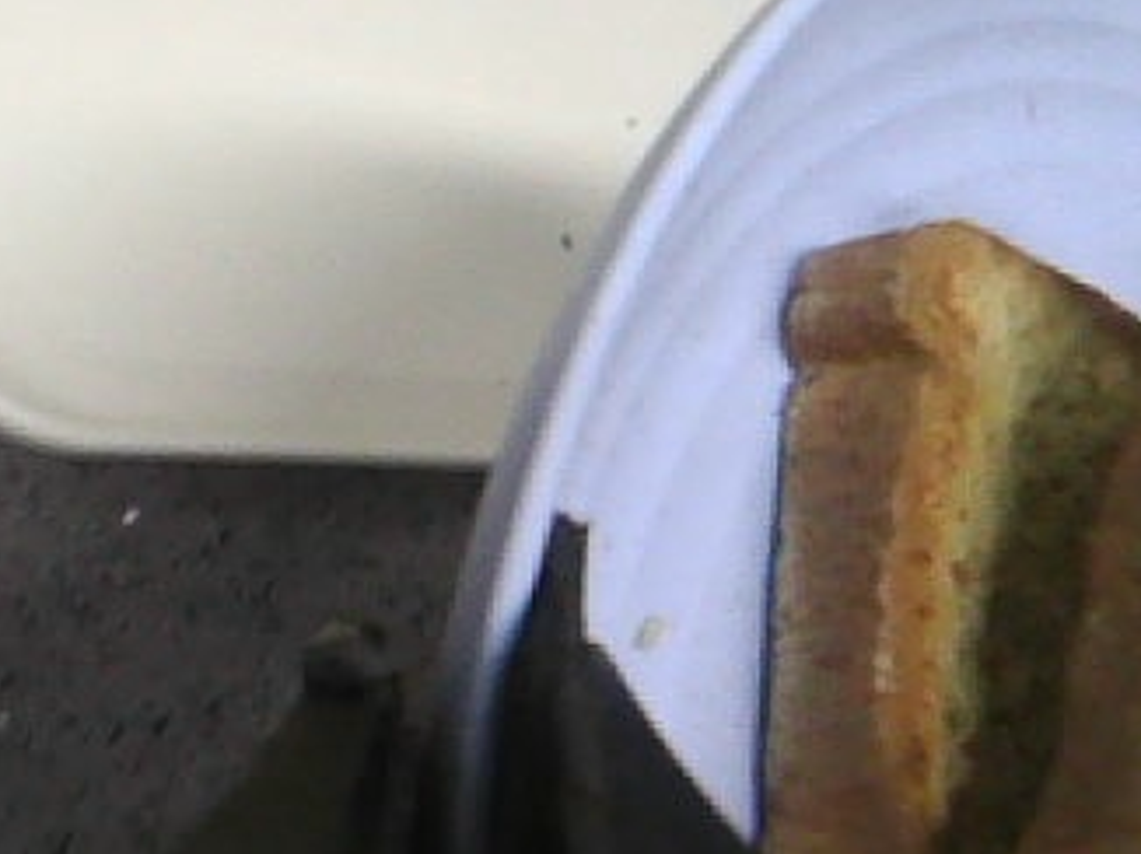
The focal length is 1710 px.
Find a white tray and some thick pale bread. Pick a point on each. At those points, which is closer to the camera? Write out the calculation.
White tray: at (292, 5), depth ≈ 33.0 cm
Thick pale bread: at (960, 372), depth ≈ 17.7 cm
Compare the depths: 17.7 < 33.0
Closer: thick pale bread
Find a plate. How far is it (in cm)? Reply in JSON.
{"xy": [1023, 47], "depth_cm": 19.3}
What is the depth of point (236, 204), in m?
0.305
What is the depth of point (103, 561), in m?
0.263
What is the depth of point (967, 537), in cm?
17.5
